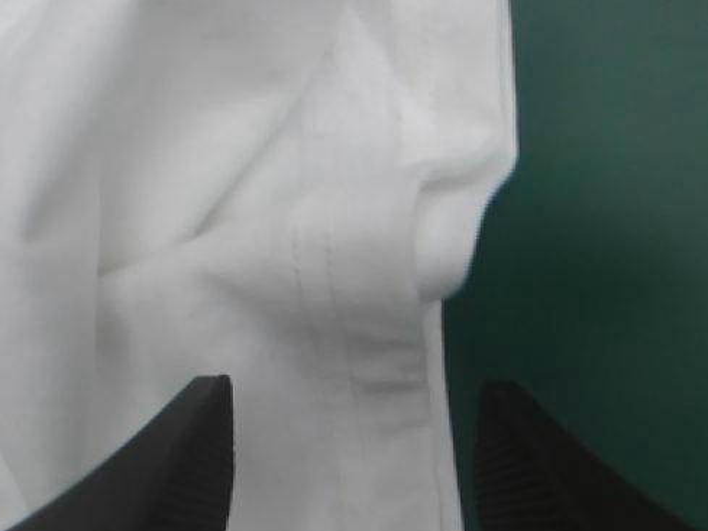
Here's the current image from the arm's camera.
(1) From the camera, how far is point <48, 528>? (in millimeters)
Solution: 75 mm, roughly.
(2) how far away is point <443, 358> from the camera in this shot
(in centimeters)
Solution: 15.4 cm or so.
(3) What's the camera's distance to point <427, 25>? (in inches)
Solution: Around 5.4 in.
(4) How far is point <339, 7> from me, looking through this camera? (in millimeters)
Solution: The depth is 140 mm.
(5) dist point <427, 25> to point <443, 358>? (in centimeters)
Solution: I'd say 6.9 cm.
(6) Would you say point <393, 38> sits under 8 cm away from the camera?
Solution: no
